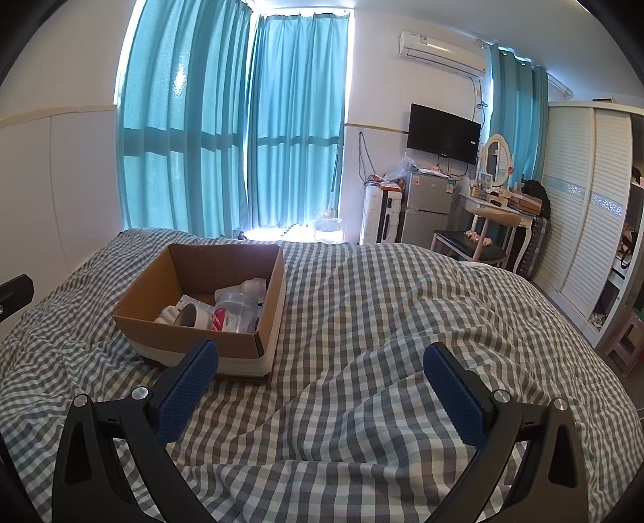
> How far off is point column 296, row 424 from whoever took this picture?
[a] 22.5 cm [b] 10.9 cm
a
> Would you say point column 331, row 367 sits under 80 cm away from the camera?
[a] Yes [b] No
a
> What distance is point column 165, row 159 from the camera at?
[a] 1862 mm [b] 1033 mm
b
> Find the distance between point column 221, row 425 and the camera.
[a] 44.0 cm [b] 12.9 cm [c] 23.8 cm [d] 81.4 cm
c
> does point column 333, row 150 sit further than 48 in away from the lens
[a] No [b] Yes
b
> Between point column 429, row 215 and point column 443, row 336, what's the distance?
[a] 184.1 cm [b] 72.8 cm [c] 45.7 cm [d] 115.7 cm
a
